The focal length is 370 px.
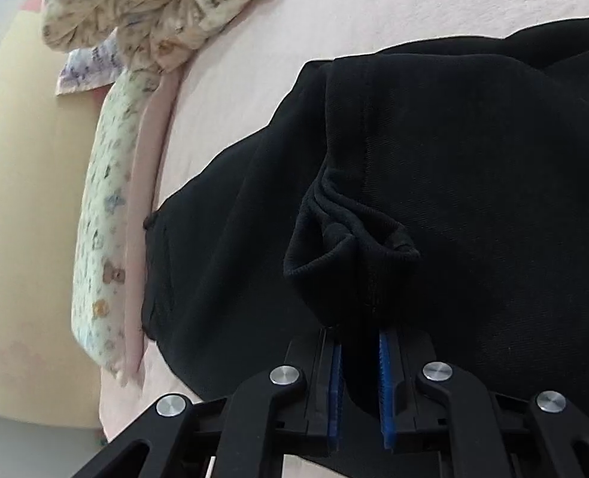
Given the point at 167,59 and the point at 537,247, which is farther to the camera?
the point at 167,59

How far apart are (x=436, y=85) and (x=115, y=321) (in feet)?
1.87

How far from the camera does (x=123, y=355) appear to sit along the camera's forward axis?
547 mm

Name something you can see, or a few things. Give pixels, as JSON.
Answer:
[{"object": "pants", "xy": [350, 251]}]

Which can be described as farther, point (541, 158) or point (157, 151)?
point (157, 151)

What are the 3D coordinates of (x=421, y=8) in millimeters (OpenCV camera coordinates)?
(85, -164, 214)

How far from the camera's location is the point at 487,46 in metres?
0.15

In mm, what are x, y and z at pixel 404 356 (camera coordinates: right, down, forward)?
(28, 31, 90)

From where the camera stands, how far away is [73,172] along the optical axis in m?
0.90

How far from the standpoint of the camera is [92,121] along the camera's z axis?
90.5 centimetres

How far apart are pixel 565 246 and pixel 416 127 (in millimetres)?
85

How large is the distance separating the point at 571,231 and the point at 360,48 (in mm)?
217

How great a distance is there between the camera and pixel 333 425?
7.3 centimetres

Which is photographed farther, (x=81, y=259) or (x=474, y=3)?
(x=81, y=259)

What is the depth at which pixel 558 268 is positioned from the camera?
114mm

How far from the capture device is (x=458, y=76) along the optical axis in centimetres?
14.4

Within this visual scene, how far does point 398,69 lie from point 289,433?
0.529 ft

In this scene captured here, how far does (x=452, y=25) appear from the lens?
0.19 m
